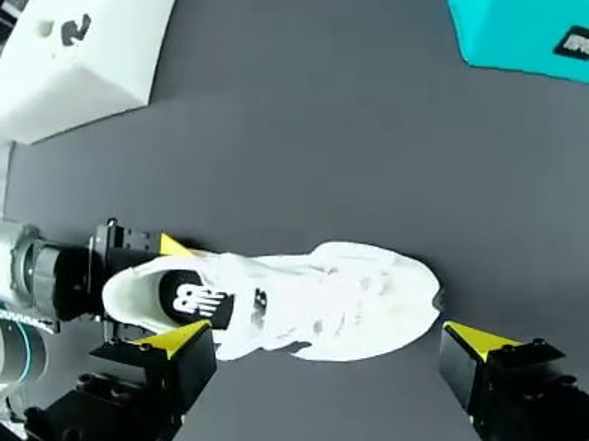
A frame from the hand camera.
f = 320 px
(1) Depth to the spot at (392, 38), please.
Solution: ~31.1 centimetres
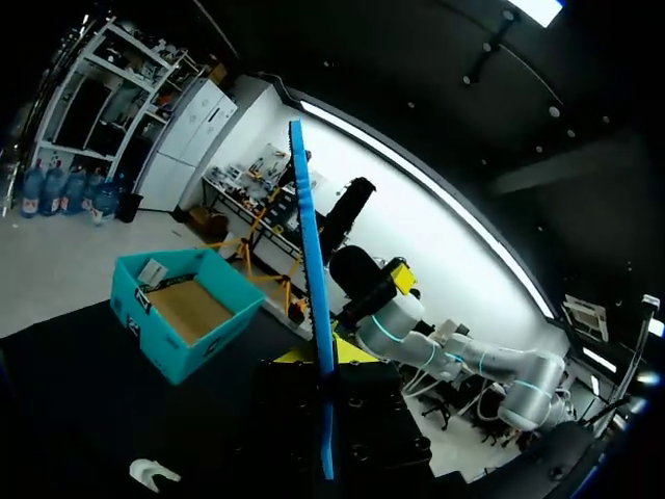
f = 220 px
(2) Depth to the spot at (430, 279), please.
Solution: ~312.8 centimetres
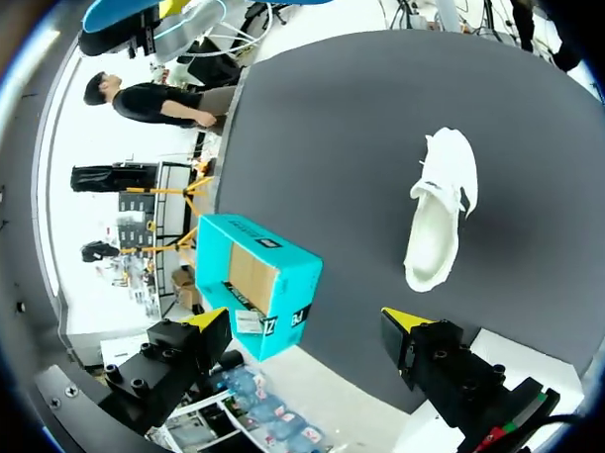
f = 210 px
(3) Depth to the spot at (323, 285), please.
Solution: ~51.1 centimetres
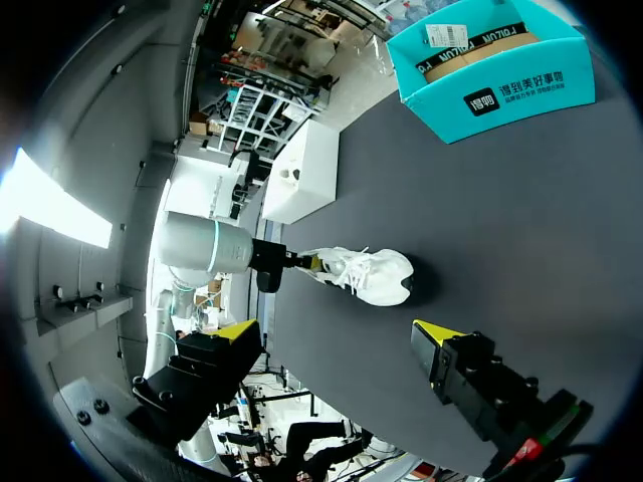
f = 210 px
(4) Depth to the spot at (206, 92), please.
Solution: ~220.2 centimetres
